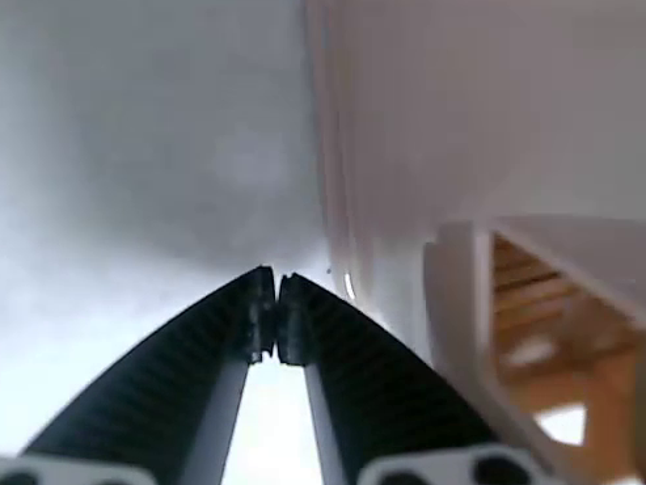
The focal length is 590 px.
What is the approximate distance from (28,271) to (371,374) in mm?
78

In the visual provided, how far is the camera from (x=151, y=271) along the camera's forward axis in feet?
0.45

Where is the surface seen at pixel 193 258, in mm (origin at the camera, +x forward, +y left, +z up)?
(140, 31, -4)

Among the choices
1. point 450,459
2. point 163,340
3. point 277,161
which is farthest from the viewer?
point 277,161

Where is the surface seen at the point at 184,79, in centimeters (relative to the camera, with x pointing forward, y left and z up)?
(12.4, 3.0, 3.5)

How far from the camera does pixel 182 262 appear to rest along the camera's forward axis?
0.14m

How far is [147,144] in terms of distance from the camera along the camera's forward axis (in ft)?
0.41

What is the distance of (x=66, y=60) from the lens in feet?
0.38

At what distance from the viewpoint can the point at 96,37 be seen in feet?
0.38

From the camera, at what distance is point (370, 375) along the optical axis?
102mm

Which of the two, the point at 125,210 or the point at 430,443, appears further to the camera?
the point at 125,210

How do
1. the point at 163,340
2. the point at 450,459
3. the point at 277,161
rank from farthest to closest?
the point at 277,161 → the point at 163,340 → the point at 450,459

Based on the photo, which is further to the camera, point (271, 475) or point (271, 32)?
point (271, 475)

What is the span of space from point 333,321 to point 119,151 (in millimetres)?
58

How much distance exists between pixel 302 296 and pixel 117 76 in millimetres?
60

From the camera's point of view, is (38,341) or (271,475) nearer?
(38,341)

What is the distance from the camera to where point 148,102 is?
12.3cm

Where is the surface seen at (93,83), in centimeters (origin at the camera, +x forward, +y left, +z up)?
(11.8, 4.7, 3.3)

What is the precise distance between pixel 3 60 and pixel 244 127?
0.05 metres

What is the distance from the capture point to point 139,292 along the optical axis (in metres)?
0.14

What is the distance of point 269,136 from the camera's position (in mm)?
136

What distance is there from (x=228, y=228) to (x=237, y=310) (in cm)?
2.7
